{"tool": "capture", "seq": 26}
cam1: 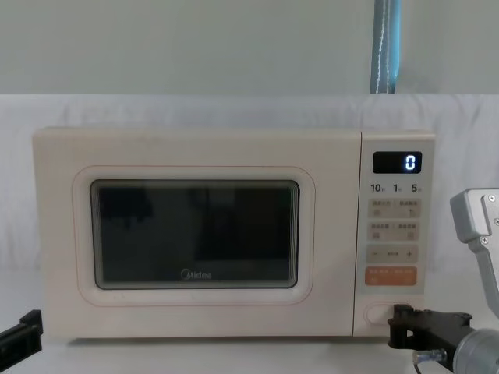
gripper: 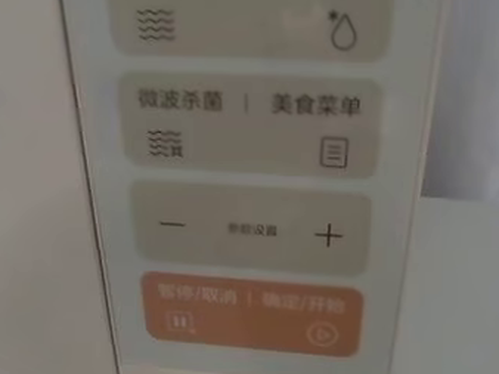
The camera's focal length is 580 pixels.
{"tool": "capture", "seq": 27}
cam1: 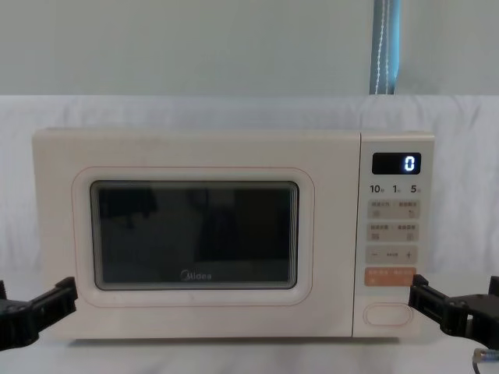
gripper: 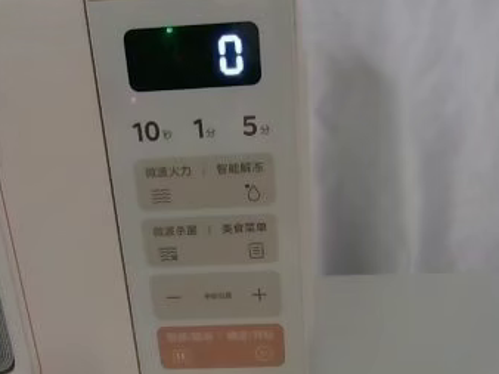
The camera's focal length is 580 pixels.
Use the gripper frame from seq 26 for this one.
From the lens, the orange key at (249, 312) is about 6.1 inches away.
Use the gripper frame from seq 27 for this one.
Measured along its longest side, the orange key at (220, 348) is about 2.3 inches.
